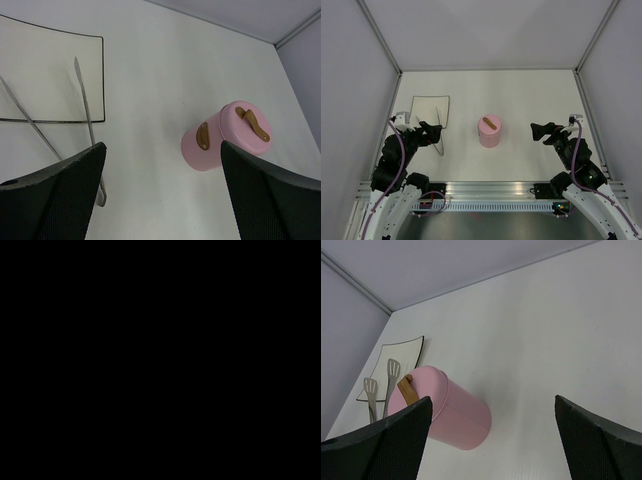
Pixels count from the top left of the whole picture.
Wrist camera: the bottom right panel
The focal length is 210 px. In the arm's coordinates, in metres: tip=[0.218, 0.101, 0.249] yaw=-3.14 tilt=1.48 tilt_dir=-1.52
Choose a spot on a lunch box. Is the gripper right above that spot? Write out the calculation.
Lunch box: pixel (444, 409)
Going straight down, the gripper lands at: (567, 462)
Offset right in the picture ≈ -0.137 m
Offset up in the picture ≈ 0.063 m
Picture right, in the arm's axes = (cos(yaw), sin(yaw)) = (cos(-3.14), sin(-3.14)) = (-1.000, -0.002)
Picture up, in the arm's axes = (-sin(yaw), cos(yaw)) = (0.002, -1.000)
Move = offset right * picture right + offset up * picture up = -0.137 * (-1.000, -0.002) + 0.063 * (0.002, -1.000) = (0.137, -0.063) m
Target = tip + move = (0.218, 0.101) + (0.137, -0.063) = (0.355, 0.038) m
Length of the move = sqrt(0.137^2 + (-0.063)^2) = 0.151 m
Lined up (within 0.02 m)? 0.151 >= 0.02, so no
